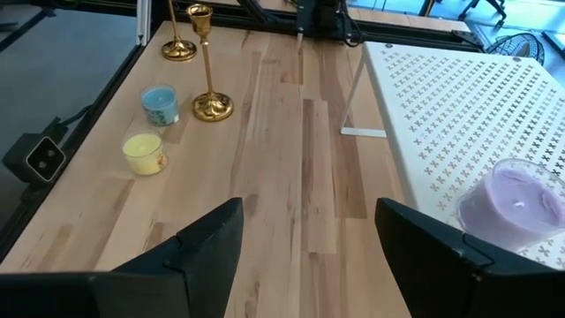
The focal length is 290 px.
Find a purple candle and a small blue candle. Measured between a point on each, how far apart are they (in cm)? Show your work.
Purple candle: pixel (510, 208), depth ≈ 17.5 cm
Small blue candle: pixel (160, 102), depth ≈ 42.3 cm
Offset in the image plane ≈ 34.7 cm
Depth offset = 42.3 − 17.5 = 24.8 cm
Total distance = √(offset in the image plane² + depth offset²) = √(34.7² + 24.8²) = 42.7 cm
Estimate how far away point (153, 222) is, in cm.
34.4
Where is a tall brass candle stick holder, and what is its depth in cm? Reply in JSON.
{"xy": [213, 104], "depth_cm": 45.9}
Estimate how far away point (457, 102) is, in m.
0.297
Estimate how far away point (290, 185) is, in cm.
39.7
